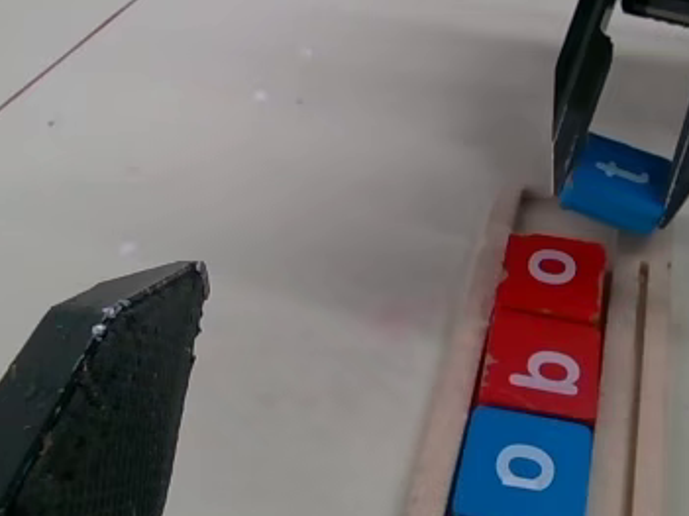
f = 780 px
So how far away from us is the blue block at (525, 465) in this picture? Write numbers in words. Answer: nineteen centimetres
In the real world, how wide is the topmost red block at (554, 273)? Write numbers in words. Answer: three centimetres
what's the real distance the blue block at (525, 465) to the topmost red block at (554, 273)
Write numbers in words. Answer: six centimetres
